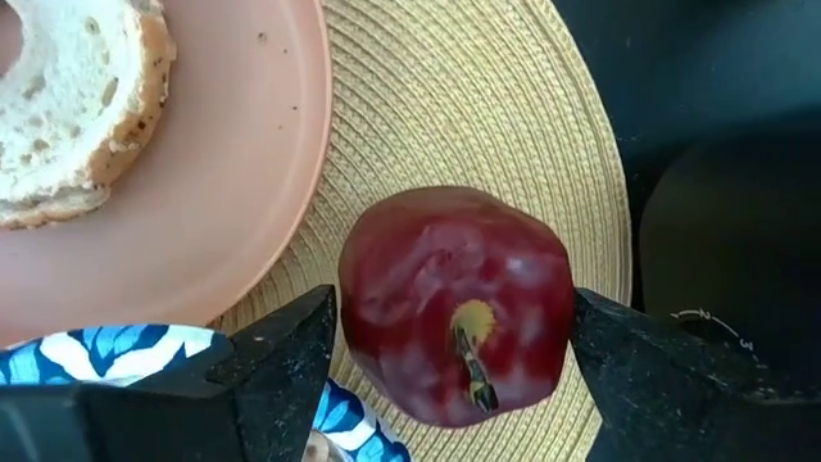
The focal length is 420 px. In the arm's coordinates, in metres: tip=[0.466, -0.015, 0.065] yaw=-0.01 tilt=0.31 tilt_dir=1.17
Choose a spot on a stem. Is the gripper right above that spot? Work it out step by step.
Stem: pixel (481, 390)
Going straight down, the gripper lands at: (457, 302)
Error right in the image ≈ 0.000 m
Error up in the image ≈ -0.013 m
Image right, in the arm's axes = (cos(yaw), sin(yaw)) = (cos(-0.01), sin(-0.01)) = (1.000, -0.010)
Image up, in the arm's axes = (-sin(yaw), cos(yaw)) = (0.010, 1.000)
Move = error right × image right + error up × image up = 0.000 × (1.000, -0.010) + (-0.013) × (0.010, 1.000) = (0.000, -0.013) m
Goal = tip + move = (0.466, -0.015) + (0.000, -0.013) = (0.466, -0.028) m
Length of the move = √(0.000² + (-0.013)²) = 0.013 m
Lined up (within 0.02 m)? 0.013 < 0.02, so yes
